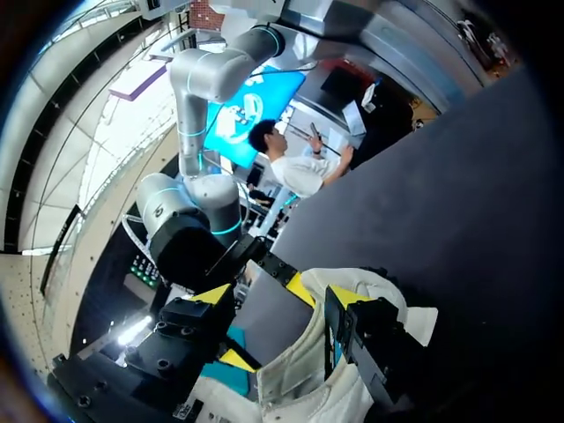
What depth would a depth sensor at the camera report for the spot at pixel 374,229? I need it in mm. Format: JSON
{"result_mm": 277}
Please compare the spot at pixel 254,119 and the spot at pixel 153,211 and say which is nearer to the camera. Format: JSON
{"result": "spot at pixel 153,211"}
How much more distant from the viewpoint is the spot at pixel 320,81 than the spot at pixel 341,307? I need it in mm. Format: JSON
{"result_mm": 1379}
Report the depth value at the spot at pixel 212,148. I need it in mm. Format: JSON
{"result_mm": 1530}
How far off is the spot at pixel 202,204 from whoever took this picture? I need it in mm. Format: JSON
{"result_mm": 319}
